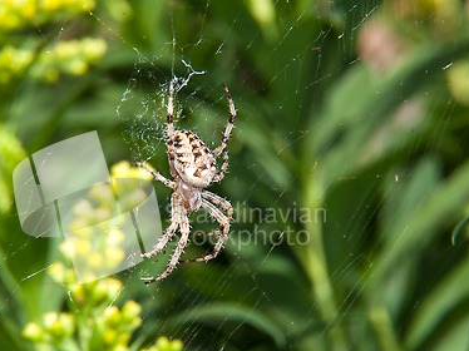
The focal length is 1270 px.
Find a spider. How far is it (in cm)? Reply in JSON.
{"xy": [192, 186], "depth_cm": 22.7}
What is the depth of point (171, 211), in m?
0.231
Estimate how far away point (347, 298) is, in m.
0.216
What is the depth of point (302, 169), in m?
0.219
